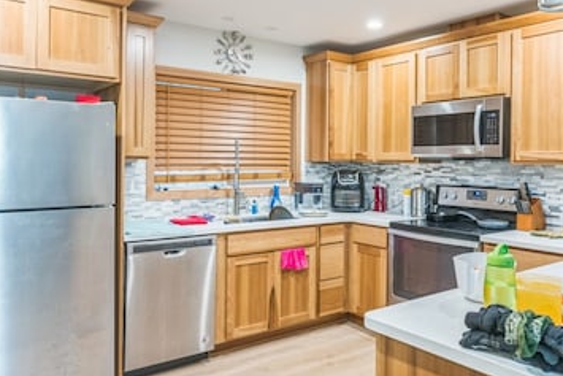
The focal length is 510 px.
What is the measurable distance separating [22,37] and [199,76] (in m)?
1.53

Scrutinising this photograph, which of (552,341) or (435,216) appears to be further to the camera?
(435,216)

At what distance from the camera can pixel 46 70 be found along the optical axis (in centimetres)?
275

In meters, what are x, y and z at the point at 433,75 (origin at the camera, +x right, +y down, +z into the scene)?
(1.17, -0.87, 3.81)

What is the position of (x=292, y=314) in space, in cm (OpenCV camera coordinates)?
(9, 96, 394)

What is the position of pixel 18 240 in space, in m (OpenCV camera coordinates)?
(-1.30, 0.25, 2.57)

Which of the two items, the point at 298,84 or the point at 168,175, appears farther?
the point at 298,84

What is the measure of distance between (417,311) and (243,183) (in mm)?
2980

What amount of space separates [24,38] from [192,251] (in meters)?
1.57

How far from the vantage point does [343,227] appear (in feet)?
13.7

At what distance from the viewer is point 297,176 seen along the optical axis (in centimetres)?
469

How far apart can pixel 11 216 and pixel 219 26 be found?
220cm

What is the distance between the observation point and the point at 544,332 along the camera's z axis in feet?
3.61

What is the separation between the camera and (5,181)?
8.26 ft

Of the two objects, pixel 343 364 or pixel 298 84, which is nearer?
pixel 343 364

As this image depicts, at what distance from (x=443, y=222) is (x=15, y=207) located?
2.75m

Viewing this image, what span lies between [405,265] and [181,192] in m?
1.78

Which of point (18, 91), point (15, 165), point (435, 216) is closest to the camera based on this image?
point (15, 165)

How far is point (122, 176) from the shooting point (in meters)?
3.02

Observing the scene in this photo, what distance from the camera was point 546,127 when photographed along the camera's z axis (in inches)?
123

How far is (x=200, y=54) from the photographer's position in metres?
4.04

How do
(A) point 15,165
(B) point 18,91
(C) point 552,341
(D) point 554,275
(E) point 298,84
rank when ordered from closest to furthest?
(C) point 552,341 → (D) point 554,275 → (A) point 15,165 → (B) point 18,91 → (E) point 298,84

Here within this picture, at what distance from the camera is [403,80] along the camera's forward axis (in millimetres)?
4052
